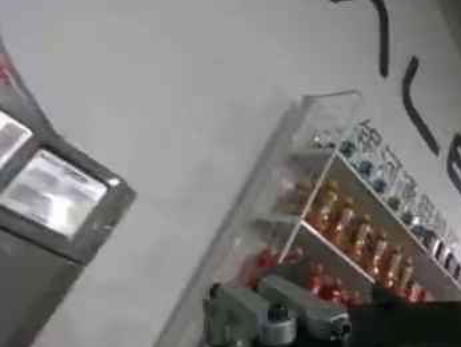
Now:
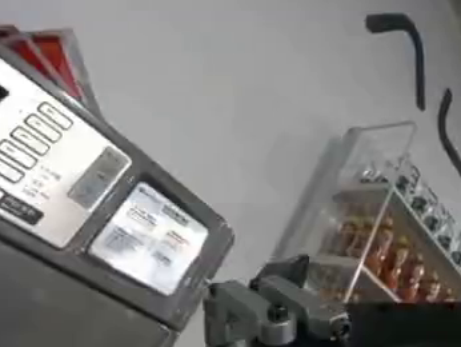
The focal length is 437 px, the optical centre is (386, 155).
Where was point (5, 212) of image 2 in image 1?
out of view
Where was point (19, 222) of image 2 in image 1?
out of view
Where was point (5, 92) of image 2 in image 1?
out of view
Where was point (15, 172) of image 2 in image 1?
out of view
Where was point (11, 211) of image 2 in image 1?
out of view
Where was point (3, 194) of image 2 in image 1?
out of view
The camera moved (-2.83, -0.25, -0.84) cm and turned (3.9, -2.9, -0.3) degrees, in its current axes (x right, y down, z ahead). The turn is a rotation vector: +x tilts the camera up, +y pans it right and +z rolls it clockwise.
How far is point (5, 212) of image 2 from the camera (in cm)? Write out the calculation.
In image 1: out of view, so can't triangulate
Depth: about 40.5 cm
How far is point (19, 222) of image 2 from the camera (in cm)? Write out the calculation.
In image 1: out of view, so can't triangulate
Depth: about 41.3 cm
